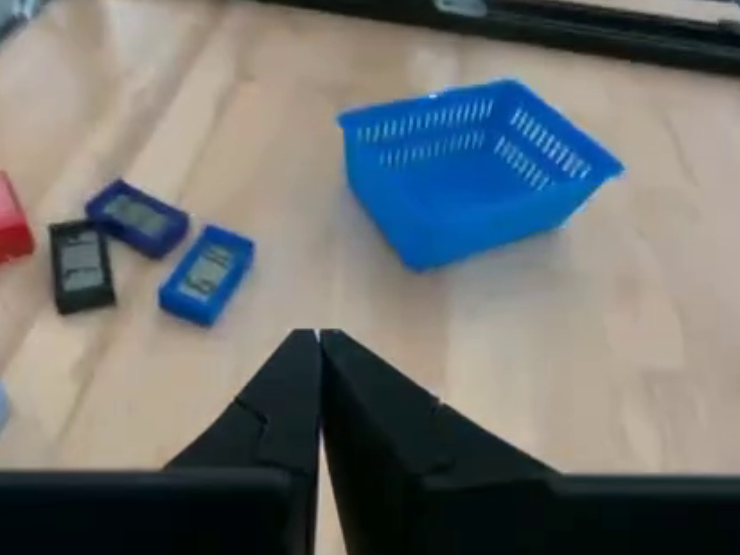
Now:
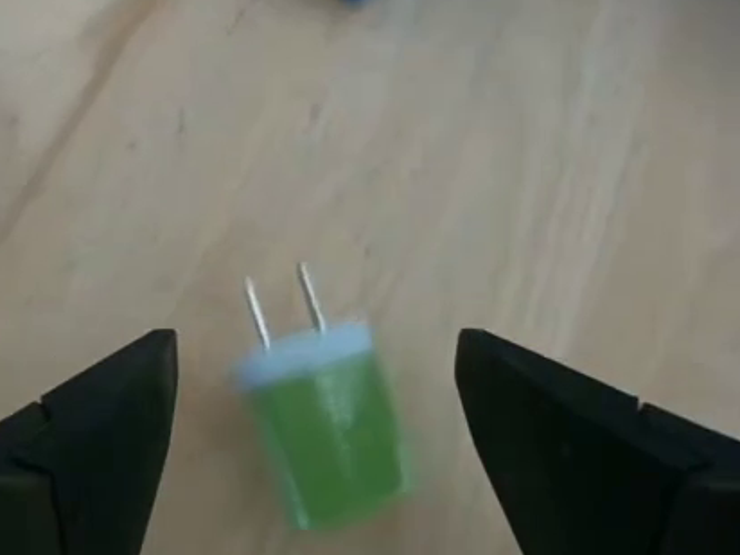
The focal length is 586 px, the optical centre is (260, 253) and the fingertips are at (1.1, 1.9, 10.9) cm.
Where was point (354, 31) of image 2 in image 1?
[211, 343]
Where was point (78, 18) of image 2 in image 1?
[66, 365]
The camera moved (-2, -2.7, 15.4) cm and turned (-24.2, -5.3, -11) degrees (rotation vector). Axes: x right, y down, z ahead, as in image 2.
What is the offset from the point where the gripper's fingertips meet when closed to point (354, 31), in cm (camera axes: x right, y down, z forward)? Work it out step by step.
Same point in image 1: (211, 343)
Lens distortion: small
Without the rotation = (211, 343) rotated by (24.2, 5.3, 11) degrees = (273, 86)
Parallax in x = 273 − 354 = -81 px
Pixels from centre = 273 − 260 = 13 px
Depth = (focal length × move right − pixels from centre × move ahead) / parallax = (586 × (-2) − 13 × 15.4) / (-81) = (-1172 − 200.2) / (-81) = -1372.2 / (-81) = 16.9 cm
Right of the camera = (x − centre x) × depth / focal length = (354 − 260) × 16.9 / 586 = 2.7 cm
Down from the camera = (y − centre y) × depth / focal length = (31 − 253) × 16.9 / 586 = -6.4 cm
From the fingertips = (right, down, depth) − fingertips = (2.7, -6.4, 16.9) − (1.1, 1.9, 10.9) = (1.6, -8.3, 6.0) cm
Between the fingers? no
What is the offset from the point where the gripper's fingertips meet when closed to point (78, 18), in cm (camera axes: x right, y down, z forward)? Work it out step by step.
Same point in image 1: (66, 365)
Lens distortion: small
Without the rotation = (66, 365) rotated by (24.2, 5.3, 11) degrees = (128, 81)
Parallax in y = 81 − 18 = 63 px
Pixels from centre = 81 − 253 = -172 px
Depth = (focal length × move down − pixels from centre × move ahead) / parallax = (586 × (-2.7) − (-172) × 15.4) / 63 = (-1582.2 − (-2648.8)) / 63 = 1066.6 / 63 = 16.9 cm
Right of the camera = (x − centre x) × depth / focal length = (78 − 260) × 16.9 / 586 = -5.2 cm
Down from the camera = (y − centre y) × depth / focal length = (18 − 253) × 16.9 / 586 = -6.8 cm
From the fingertips = (right, down, depth) − fingertips = (-5.2, -6.8, 16.9) − (1.1, 1.9, 10.9) = (-6.3, -8.7, 6.0) cm
Between the fingers? no
